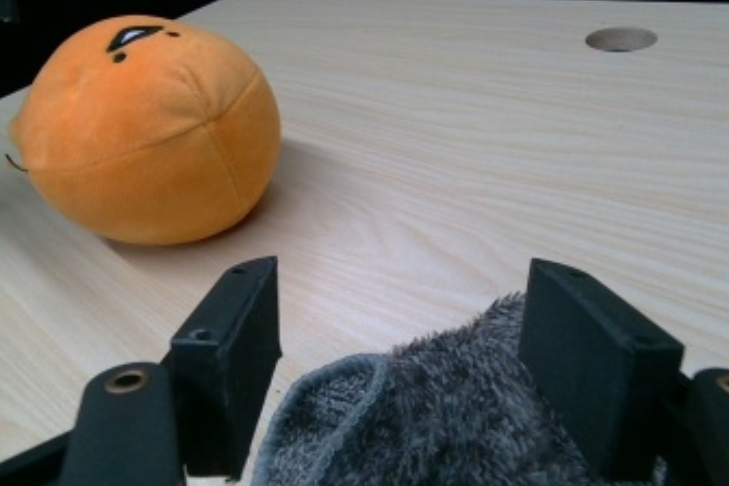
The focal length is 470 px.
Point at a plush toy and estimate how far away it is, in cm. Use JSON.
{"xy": [144, 129], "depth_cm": 20.3}
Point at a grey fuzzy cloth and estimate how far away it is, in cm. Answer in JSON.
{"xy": [415, 432], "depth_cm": 13.1}
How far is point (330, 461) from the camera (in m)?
0.12
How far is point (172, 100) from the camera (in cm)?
20.4
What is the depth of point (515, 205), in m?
0.24
